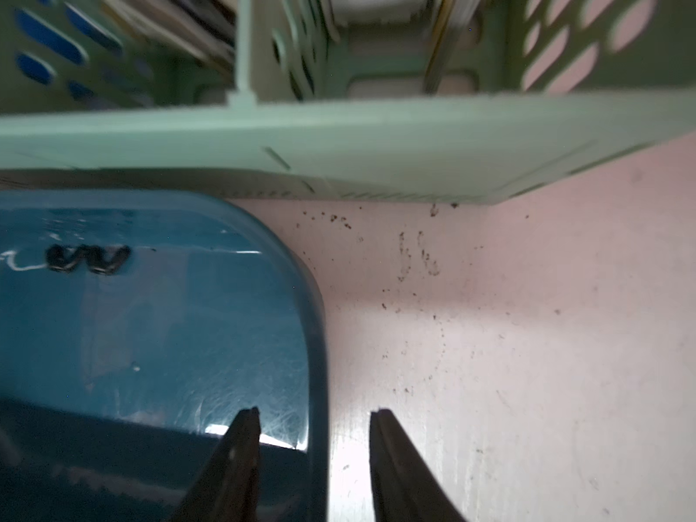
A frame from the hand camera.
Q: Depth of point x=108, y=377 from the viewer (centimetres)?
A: 15.9 cm
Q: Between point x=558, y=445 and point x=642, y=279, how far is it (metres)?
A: 0.076 m
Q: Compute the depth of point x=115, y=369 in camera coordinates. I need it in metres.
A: 0.158 m
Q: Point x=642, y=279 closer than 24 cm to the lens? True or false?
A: True
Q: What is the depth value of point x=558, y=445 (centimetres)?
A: 14.1 cm
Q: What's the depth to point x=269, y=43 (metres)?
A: 0.070 m
